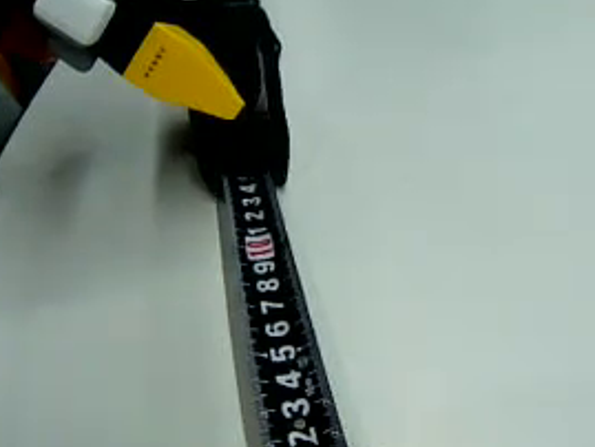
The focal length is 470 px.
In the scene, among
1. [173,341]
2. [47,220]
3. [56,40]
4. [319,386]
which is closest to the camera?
[319,386]

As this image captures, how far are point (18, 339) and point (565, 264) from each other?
0.774 ft

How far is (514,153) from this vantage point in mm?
241

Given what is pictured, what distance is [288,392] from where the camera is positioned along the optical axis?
13.0 cm

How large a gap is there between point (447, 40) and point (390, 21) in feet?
0.221

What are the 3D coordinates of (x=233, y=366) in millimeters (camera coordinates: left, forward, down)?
(23, 158, 50)

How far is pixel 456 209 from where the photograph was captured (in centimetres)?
21.0

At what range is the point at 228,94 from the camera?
185 millimetres

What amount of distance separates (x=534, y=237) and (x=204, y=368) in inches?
5.92

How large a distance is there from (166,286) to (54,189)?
0.376 ft

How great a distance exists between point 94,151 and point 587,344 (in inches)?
11.07

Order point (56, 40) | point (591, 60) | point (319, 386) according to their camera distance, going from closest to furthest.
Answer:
1. point (319, 386)
2. point (56, 40)
3. point (591, 60)

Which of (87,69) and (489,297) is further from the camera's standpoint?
(87,69)

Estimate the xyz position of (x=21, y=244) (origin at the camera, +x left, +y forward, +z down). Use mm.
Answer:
(143, 213, 10)

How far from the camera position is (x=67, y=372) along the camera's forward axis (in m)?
0.158

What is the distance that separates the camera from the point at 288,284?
0.527 ft

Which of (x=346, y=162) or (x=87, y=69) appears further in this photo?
(x=346, y=162)

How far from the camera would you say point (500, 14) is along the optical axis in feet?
1.420

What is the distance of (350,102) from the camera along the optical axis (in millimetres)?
288

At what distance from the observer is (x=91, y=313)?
7.02 inches

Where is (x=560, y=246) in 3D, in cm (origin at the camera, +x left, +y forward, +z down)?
(-11.8, 18.8, 1.0)

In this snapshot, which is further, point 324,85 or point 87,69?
point 324,85

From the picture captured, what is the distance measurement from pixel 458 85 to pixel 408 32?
11.0 cm
